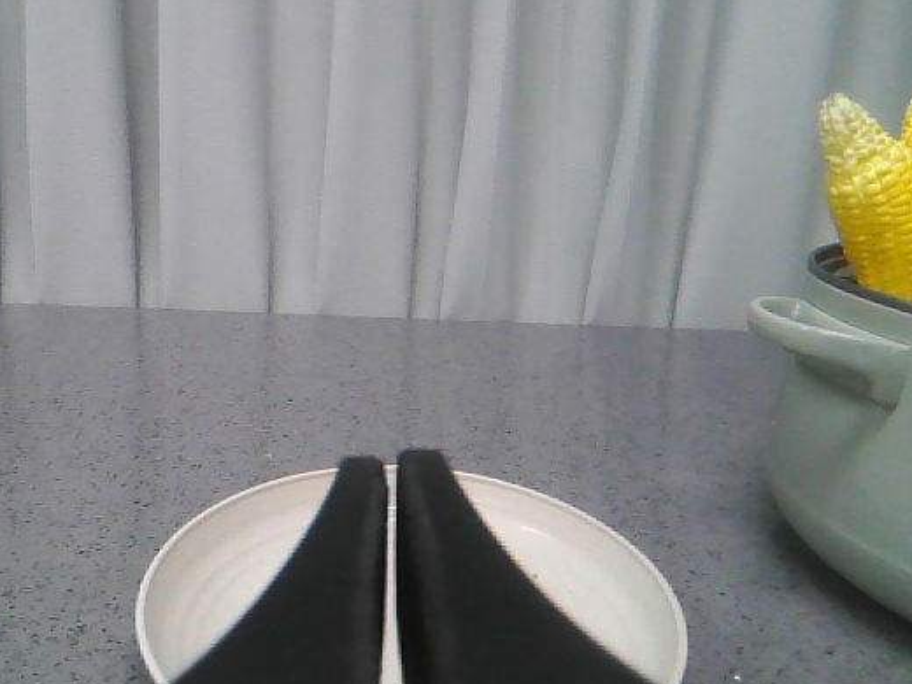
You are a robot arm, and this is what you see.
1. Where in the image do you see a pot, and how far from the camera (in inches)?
(883,451), 13.3 inches
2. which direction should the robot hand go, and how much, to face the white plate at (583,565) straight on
Right: 3.3 inches / down: 6.6 inches.
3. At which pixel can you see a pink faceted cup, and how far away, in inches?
Not in frame.
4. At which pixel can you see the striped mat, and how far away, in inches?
No striped mat in this image.
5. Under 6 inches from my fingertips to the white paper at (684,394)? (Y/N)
Not in the image.
